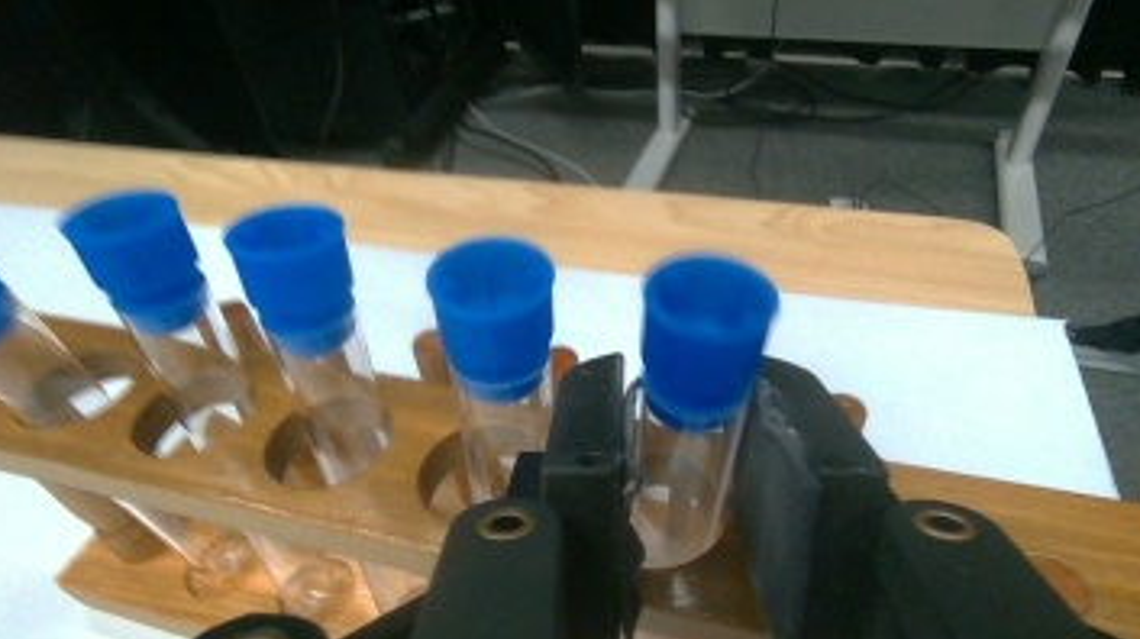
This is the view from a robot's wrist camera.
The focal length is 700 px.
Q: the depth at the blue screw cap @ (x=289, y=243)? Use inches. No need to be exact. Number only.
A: 4
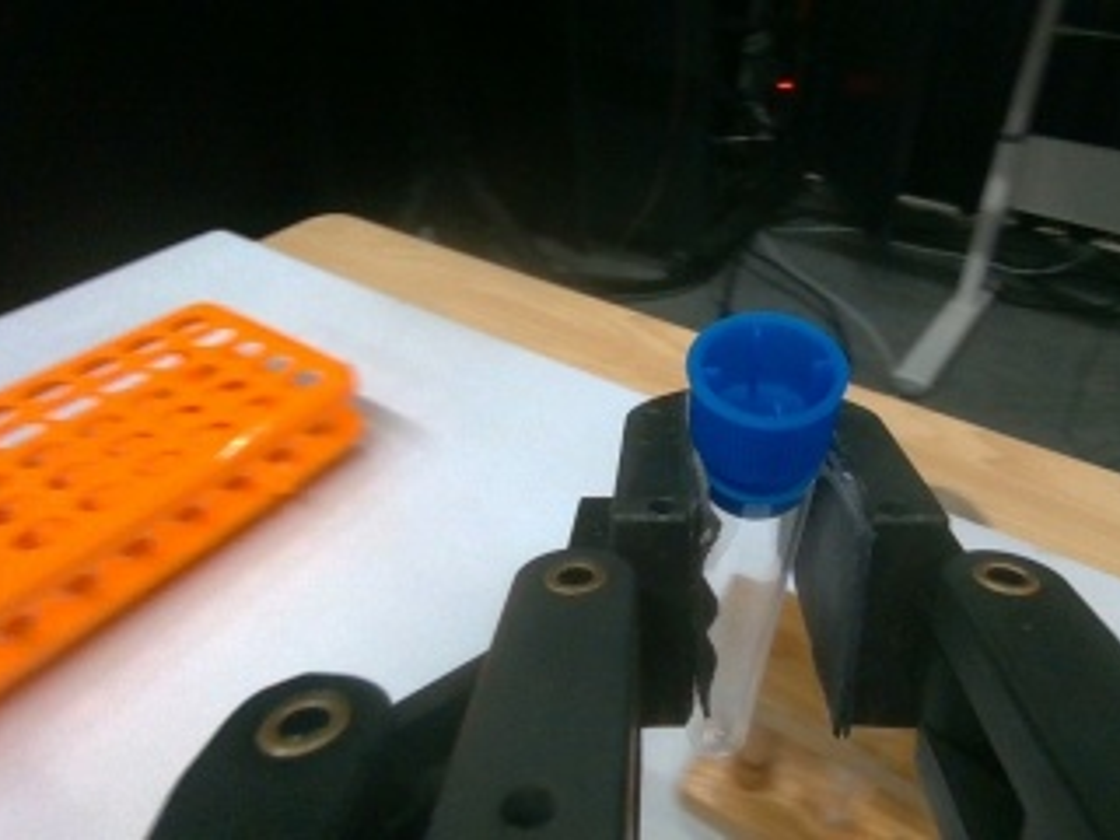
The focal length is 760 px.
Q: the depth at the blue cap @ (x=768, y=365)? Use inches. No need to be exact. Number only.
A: 3
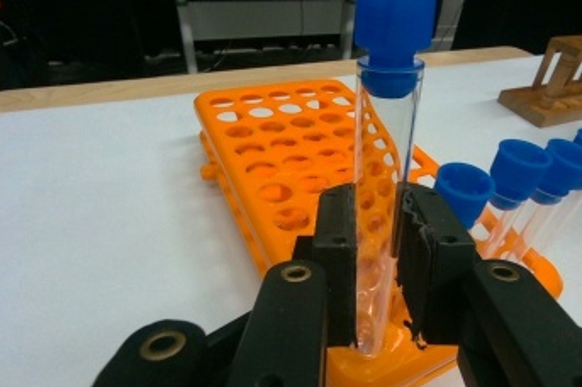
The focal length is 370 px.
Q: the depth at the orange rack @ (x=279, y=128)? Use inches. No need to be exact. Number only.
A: 10
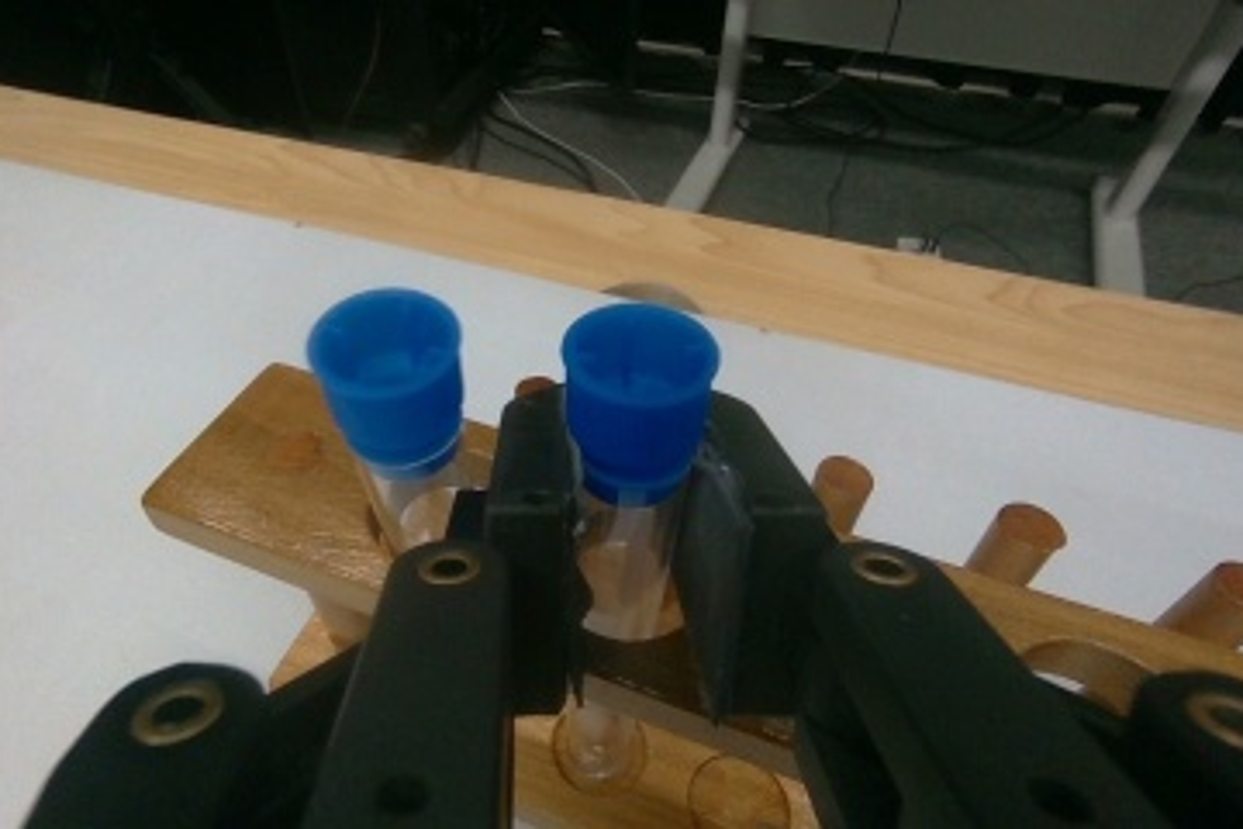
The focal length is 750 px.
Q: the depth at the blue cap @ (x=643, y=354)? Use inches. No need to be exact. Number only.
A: 3
